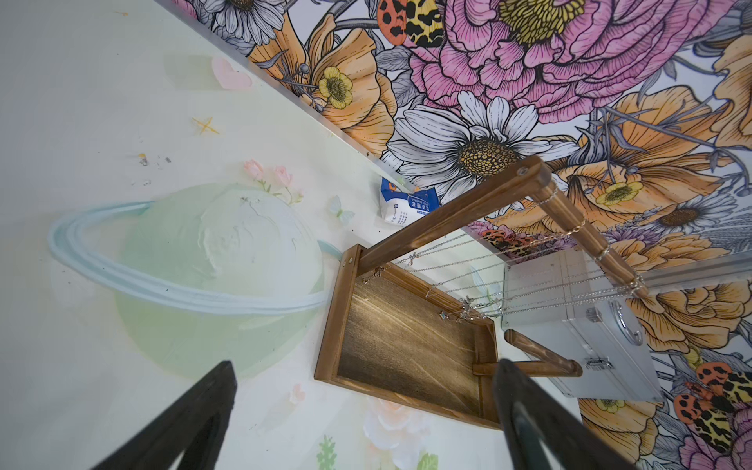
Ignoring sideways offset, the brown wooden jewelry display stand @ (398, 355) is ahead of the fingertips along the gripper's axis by 184 millimeters.
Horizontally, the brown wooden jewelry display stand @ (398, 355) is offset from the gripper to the right.
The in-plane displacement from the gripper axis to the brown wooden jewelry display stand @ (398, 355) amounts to 41 millimeters right and 219 millimeters down.
